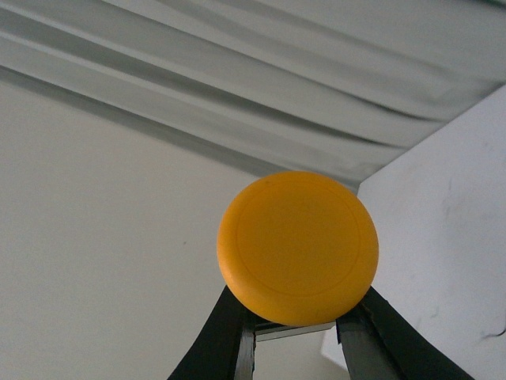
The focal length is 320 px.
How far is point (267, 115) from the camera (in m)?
0.666
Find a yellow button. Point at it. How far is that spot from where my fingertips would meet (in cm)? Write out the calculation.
Where the fingertips would meet: pixel (278, 264), depth ≈ 10.0 cm
Yellow button: pixel (297, 241), depth ≈ 7.0 cm
Ahead = object depth - fingertip depth = 7.0 - 10.0 = -3.0 cm
Right of the fingertips ≈ 0.2 cm
Down from the fingertips ≈ -1.2 cm
Total distance = √(ahead² + right² + down²) = √((-3.0)² + 0.2² + (-1.2)²) = 3.2 cm
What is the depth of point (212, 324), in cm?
7.1
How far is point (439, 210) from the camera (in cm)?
52.3
